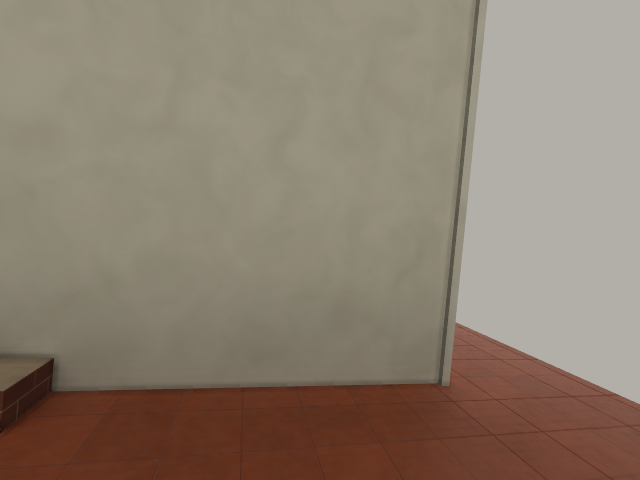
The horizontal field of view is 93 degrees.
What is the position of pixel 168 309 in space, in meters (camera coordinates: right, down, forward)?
(-0.858, 0.394, 1.730)

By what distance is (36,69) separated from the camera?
1552 millimetres

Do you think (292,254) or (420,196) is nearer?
(292,254)

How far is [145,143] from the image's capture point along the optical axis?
1.676m

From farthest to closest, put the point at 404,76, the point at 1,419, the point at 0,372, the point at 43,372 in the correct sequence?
the point at 404,76
the point at 43,372
the point at 0,372
the point at 1,419

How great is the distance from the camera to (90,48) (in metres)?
1.603

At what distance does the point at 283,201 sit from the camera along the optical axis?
6.097 feet

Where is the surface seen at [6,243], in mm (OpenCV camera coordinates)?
(-1588, 18, 1547)

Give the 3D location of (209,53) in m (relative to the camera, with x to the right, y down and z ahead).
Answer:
(-0.628, -1.060, 1.736)

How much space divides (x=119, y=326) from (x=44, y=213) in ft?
2.294

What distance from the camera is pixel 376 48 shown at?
1962 millimetres

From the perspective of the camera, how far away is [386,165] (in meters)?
2.004

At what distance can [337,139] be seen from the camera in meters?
1.923

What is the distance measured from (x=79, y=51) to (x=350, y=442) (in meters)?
2.390

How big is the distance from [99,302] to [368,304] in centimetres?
155.4

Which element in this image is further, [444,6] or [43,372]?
[444,6]

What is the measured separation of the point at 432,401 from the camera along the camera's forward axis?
188.6 centimetres

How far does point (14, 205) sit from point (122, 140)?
0.612m

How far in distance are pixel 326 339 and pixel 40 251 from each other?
1638 mm

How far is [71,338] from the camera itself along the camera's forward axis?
1.626 m

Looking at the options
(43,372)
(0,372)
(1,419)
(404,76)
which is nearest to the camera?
(1,419)

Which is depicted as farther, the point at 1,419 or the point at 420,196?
the point at 420,196

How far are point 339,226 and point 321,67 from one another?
0.987 m
